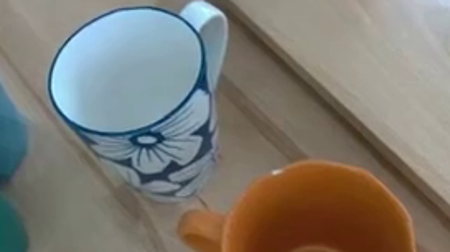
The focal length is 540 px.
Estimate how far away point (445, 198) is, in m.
0.300
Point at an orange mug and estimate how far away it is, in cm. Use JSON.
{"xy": [318, 242], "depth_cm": 33.1}
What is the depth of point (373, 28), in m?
0.355
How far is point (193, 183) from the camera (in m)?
0.345
